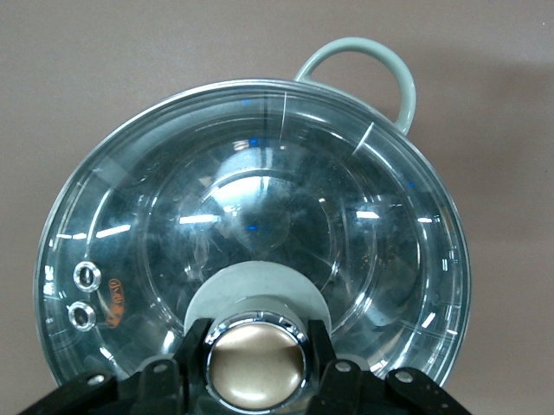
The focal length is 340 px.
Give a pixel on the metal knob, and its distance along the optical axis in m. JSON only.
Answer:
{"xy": [257, 367], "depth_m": 0.134}

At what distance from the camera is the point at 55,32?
280mm

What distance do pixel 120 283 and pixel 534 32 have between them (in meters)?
0.404

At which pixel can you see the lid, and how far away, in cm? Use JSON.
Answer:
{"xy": [260, 198], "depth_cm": 21.6}

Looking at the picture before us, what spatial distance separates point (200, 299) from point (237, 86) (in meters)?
0.109

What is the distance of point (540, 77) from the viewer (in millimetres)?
313

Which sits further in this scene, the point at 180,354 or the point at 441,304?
the point at 441,304

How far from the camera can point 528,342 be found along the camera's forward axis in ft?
1.205

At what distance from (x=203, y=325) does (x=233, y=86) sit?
0.118 m

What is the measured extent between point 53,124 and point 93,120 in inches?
1.40

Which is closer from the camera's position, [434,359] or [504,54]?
[434,359]

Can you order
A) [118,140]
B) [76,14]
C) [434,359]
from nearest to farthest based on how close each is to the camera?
[118,140], [434,359], [76,14]

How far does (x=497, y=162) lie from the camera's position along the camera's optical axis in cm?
32.6

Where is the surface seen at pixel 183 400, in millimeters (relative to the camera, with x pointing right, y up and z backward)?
(-34, -68, -119)

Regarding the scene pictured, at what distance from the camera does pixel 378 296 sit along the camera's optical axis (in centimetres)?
21.8

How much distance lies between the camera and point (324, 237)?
22.6 cm

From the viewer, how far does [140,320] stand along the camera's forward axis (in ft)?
0.696

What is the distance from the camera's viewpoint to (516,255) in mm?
347

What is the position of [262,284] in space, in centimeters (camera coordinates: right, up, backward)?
(-0.8, -3.5, -16.3)
